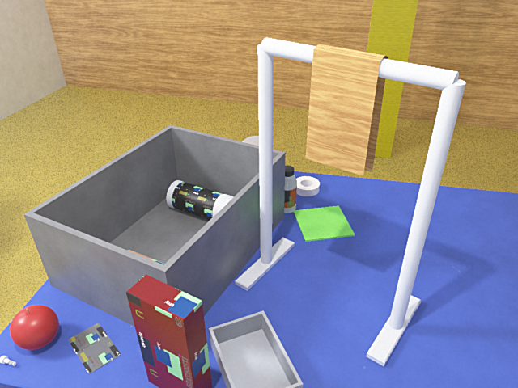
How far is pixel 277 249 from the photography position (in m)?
0.896

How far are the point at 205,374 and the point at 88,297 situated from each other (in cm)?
29.1

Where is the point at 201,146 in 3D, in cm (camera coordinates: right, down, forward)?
(-13.1, -10.9, 100.3)

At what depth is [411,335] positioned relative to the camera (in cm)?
73.0

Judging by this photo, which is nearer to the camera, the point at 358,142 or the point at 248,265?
the point at 358,142

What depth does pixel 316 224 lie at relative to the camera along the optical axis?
97.7 centimetres

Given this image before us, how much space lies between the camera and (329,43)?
10.127 ft

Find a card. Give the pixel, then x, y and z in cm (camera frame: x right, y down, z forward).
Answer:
(94,347), at (-26.9, 25.2, 71.5)

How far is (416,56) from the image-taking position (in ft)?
9.757

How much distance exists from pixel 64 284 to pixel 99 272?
0.137m

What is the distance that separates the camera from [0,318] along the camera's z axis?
1.707m

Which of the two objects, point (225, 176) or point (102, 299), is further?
point (225, 176)

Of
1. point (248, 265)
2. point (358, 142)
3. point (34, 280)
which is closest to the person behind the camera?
point (358, 142)

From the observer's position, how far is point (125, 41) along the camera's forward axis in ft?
11.563

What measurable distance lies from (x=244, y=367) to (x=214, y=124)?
8.648 feet

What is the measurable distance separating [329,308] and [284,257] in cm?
15.5

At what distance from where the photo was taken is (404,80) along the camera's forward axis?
52.8cm

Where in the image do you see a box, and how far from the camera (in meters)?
(170, 335), 0.552 meters

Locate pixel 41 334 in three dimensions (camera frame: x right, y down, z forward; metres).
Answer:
(-0.341, 0.220, 0.686)
